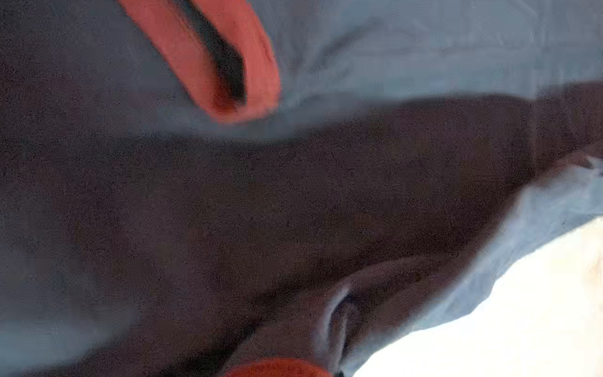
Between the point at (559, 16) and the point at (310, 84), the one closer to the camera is the point at (310, 84).
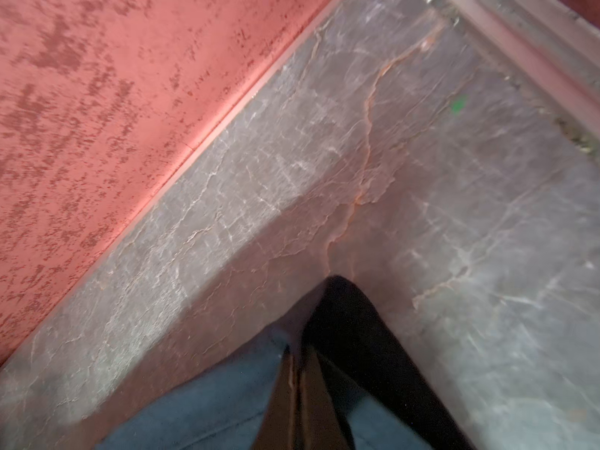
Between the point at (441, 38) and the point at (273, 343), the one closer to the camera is the point at (273, 343).
